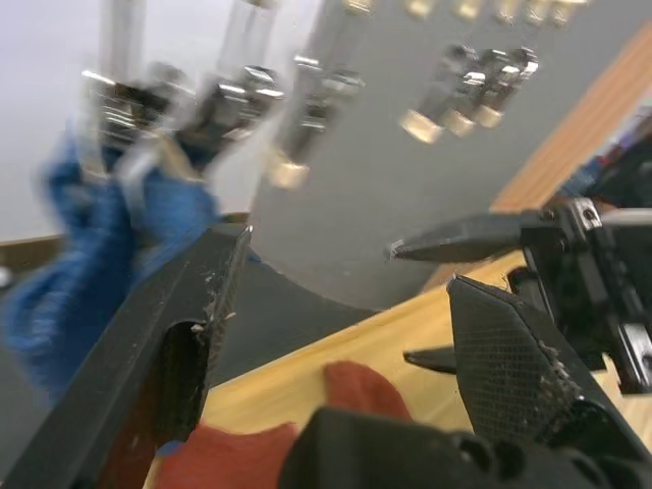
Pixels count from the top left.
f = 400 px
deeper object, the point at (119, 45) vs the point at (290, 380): the point at (119, 45)
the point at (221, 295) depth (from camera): 6.7 cm
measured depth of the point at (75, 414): 5.0 cm
